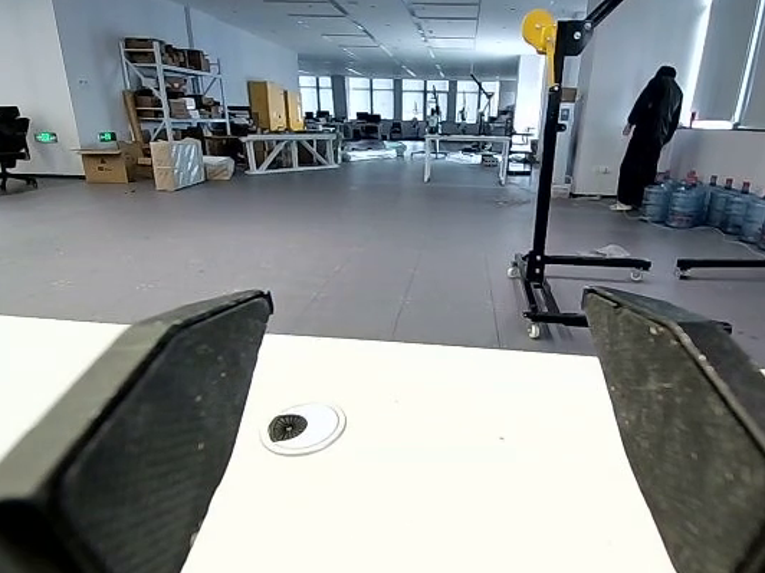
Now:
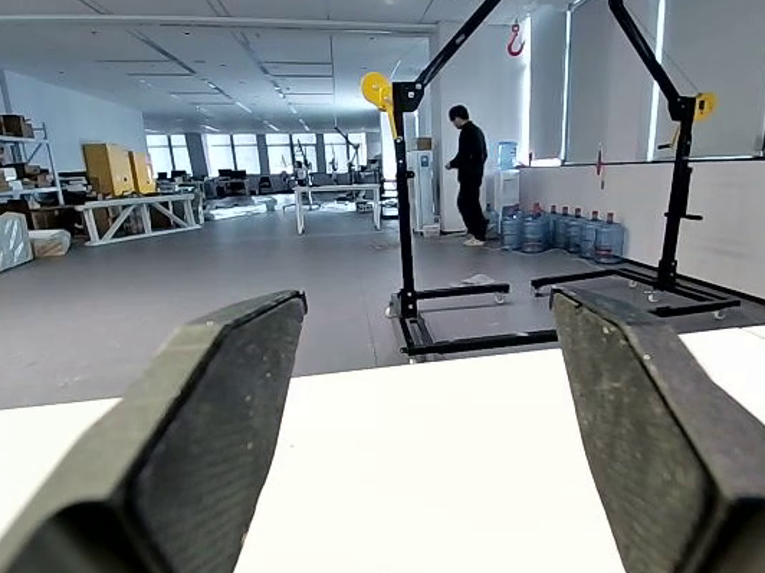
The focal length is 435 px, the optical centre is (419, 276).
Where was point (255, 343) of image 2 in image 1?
on the gripper
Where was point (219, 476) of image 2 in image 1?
on the gripper
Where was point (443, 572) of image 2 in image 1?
out of view
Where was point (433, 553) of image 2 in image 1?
out of view
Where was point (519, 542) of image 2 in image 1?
out of view
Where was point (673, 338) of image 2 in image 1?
on the gripper
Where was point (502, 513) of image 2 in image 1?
out of view
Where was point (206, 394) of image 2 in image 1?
on the gripper
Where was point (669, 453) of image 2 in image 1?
on the gripper
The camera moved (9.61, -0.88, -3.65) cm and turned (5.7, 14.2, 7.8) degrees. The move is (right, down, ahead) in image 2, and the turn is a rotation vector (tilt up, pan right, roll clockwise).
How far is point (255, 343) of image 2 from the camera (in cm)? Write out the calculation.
Match in image 1: it moves with the camera, so can't triangulate
Estimated depth ≈ 7.8 cm
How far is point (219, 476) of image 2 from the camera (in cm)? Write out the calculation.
Match in image 1: it moves with the camera, so can't triangulate
Estimated depth ≈ 6.6 cm
